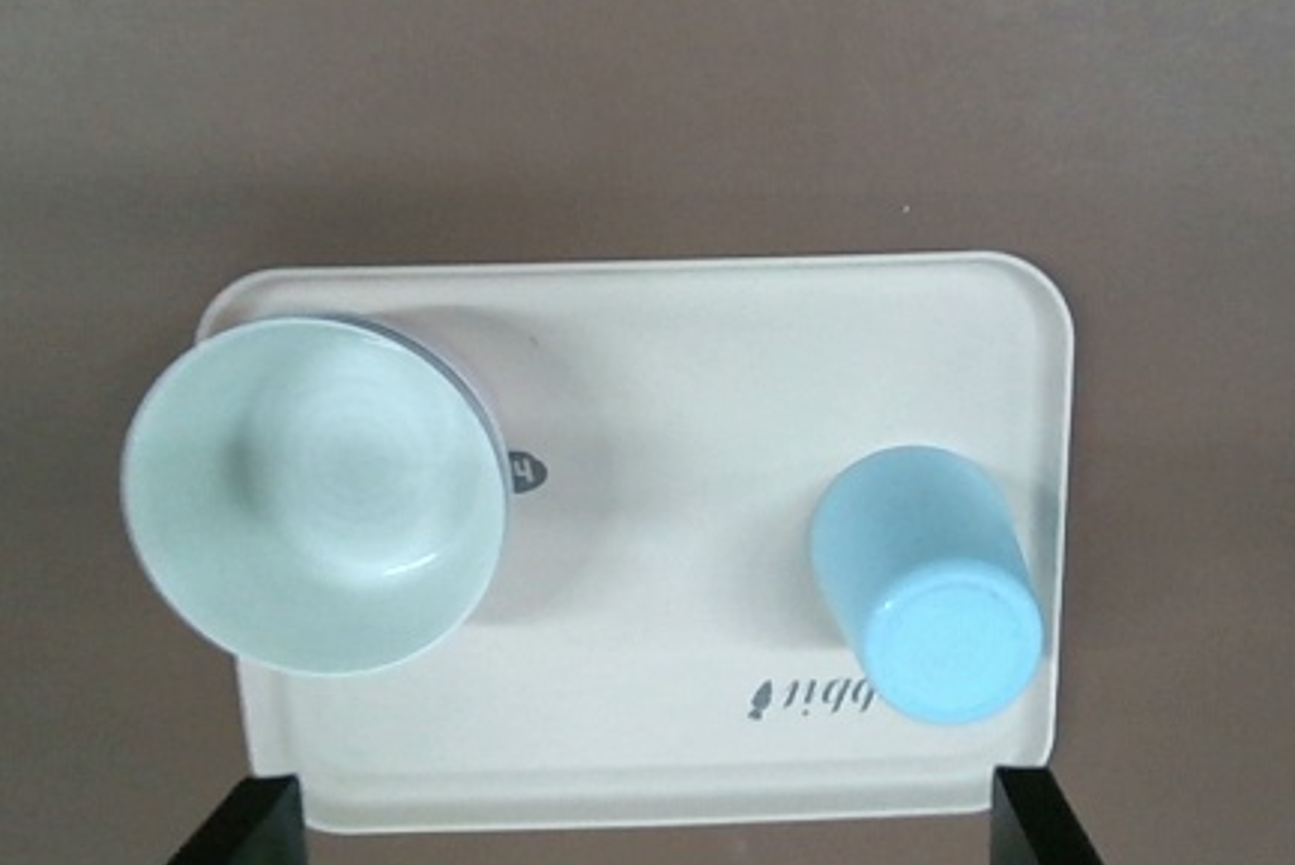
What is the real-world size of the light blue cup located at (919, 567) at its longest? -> About 98 mm
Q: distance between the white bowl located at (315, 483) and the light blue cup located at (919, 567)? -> About 208 mm
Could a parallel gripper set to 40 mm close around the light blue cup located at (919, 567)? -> No
